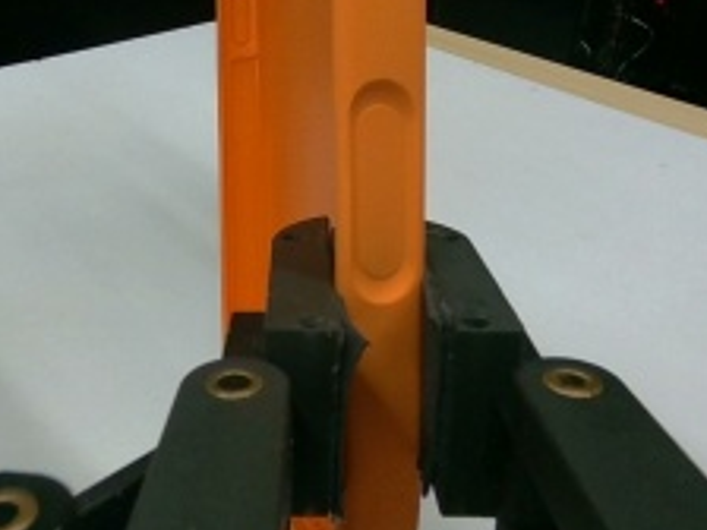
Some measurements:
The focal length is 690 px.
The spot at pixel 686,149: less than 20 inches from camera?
yes

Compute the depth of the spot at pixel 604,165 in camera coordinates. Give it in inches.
14.6 inches

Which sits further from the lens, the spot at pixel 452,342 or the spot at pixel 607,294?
the spot at pixel 607,294

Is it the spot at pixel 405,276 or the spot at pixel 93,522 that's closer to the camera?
the spot at pixel 93,522

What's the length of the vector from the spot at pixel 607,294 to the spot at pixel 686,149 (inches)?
6.1 inches

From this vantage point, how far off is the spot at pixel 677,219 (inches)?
12.9 inches

